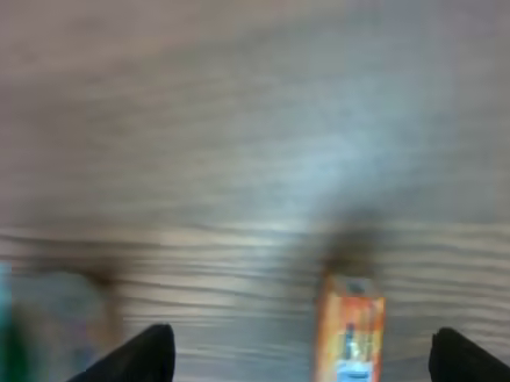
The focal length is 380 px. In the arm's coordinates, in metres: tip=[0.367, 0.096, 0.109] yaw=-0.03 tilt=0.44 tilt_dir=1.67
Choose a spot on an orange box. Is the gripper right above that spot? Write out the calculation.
Orange box: pixel (351, 301)
Going straight down, the gripper lands at: (318, 272)
Offset right in the image ≈ 0.014 m
Offset up in the image ≈ -0.003 m
Image right, in the arm's axes = (cos(yaw), sin(yaw)) = (cos(-0.03), sin(-0.03)) = (1.000, -0.030)
Image up, in the arm's axes = (-sin(yaw), cos(yaw)) = (0.030, 1.000)
Move = offset right * image right + offset up * image up = 0.014 * (1.000, -0.030) + (-0.003) * (0.030, 1.000) = (0.014, -0.003) m
Goal = tip + move = (0.367, 0.096) + (0.014, -0.003) = (0.381, 0.093) m
Distance to move = sqrt(0.014^2 + (-0.003)^2) = 0.014 m
Lined up (within 0.02 m)? 0.014 < 0.02, so yes
